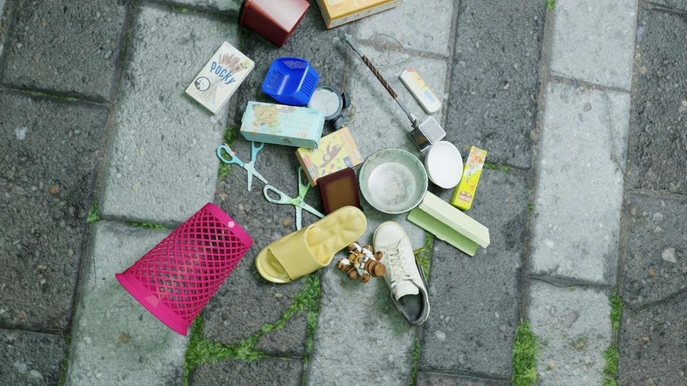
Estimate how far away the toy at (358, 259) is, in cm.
108.3
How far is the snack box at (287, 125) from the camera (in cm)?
107.9
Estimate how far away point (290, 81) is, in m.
1.065
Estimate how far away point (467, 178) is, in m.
1.159
